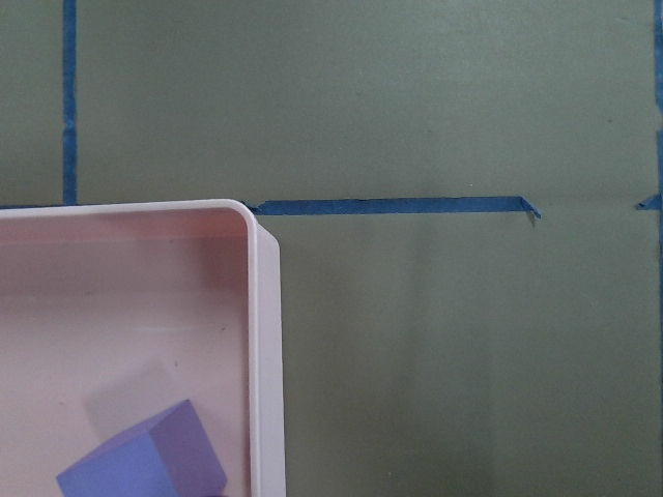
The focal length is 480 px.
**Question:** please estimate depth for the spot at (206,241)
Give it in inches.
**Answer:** Roughly 12.8 inches.

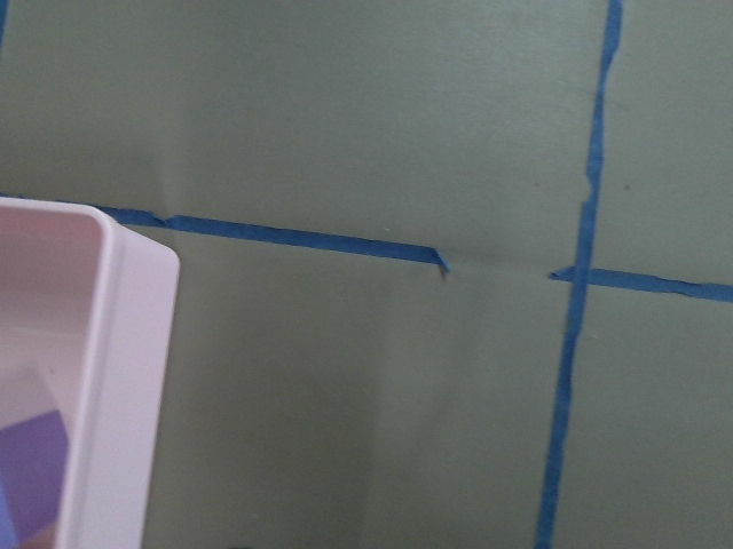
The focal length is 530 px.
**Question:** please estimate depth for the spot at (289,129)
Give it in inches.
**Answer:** Roughly 13.5 inches.

